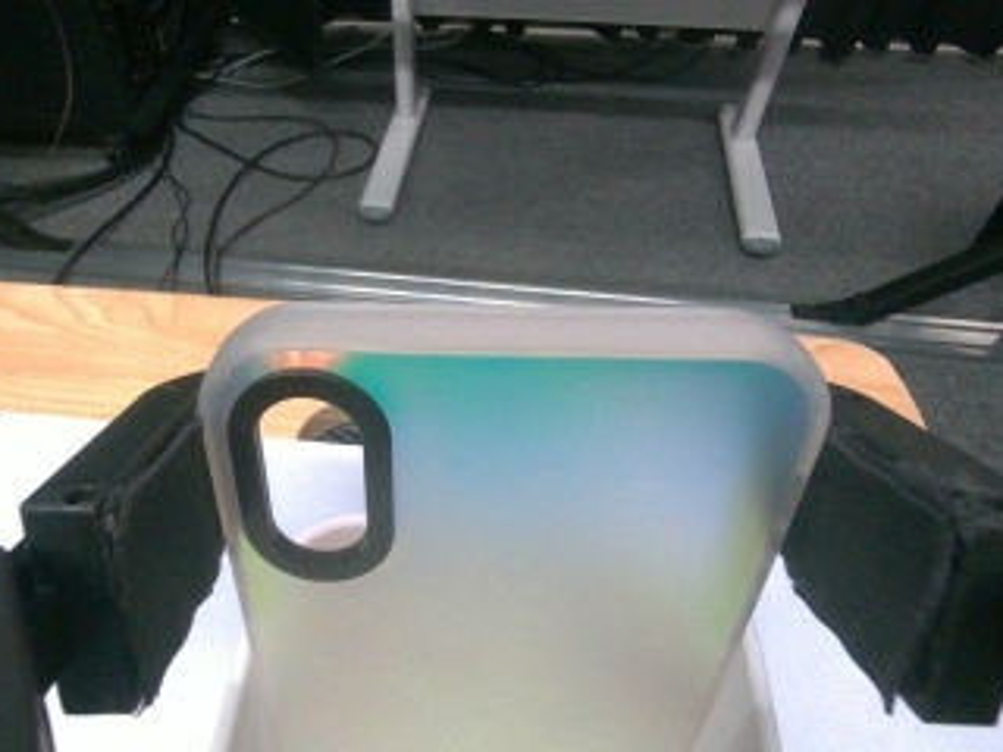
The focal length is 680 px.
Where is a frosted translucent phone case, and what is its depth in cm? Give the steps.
Pixel: (593, 437)
Edges: (227, 527), (782, 527)
Size in pixels = 782 - 227 = 555 px
True size ≈ 6.4 cm
Distance = focal length · true size / size in pixels = 680 · 6.4 / 555 = 7.8 cm
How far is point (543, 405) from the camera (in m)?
0.07
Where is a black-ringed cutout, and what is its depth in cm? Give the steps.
Pixel: (368, 415)
Edges: (237, 478), (391, 473)
Size in pixels = √((391 - 237)² + (478 - 473)²) = 154 px
True size ≈ 1.7 cm
Distance = focal length · true size / size in pixels = 680 · 1.7 / 154 = 7.5 cm
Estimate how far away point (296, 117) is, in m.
1.62
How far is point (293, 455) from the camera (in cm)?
26.9
